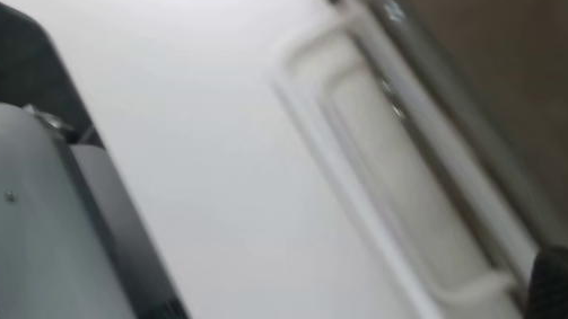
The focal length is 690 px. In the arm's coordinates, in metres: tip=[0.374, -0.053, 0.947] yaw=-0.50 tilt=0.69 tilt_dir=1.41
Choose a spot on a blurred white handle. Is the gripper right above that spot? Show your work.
Blurred white handle: pixel (385, 196)
Spot straight below the gripper: (350, 268)
Gap right in the picture ≈ 0.018 m
Gap up in the picture ≈ 0.034 m
Picture right, in the arm's axes = (cos(yaw), sin(yaw)) = (cos(-0.50), sin(-0.50)) = (0.878, -0.479)
Picture up, in the arm's axes = (-sin(yaw), cos(yaw)) = (0.479, 0.878)
Move = gap right × picture right + gap up × picture up = 0.018 × (0.878, -0.479) + 0.034 × (0.479, 0.878) = (0.032, 0.021) m
Goal = tip + move = (0.374, -0.053) + (0.032, 0.021) = (0.406, -0.032) m
Distance to move = √(0.032² + 0.021²) = 0.038 m
Lined up (within 0.02 m)? 0.038 ≥ 0.02, so no
